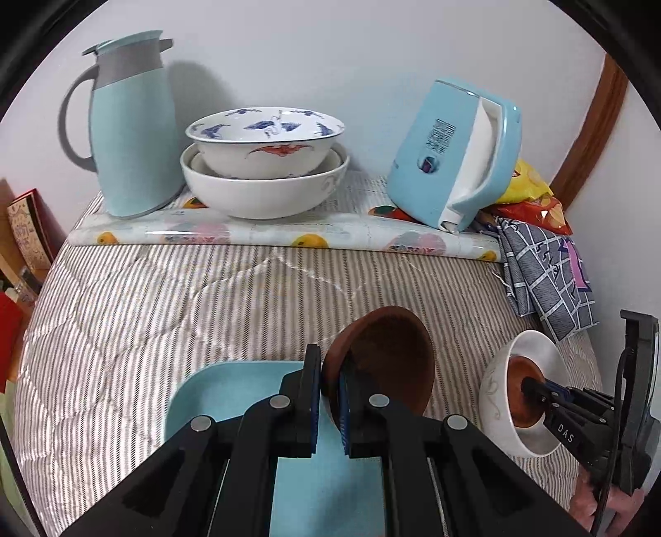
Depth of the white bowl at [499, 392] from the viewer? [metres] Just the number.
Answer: 0.152
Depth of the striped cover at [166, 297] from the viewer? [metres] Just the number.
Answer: 0.210
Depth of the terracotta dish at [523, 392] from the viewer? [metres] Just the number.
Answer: 0.177
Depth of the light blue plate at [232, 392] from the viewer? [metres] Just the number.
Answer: 0.158
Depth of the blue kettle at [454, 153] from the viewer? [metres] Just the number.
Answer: 0.242
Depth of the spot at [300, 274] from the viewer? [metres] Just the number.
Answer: 0.253
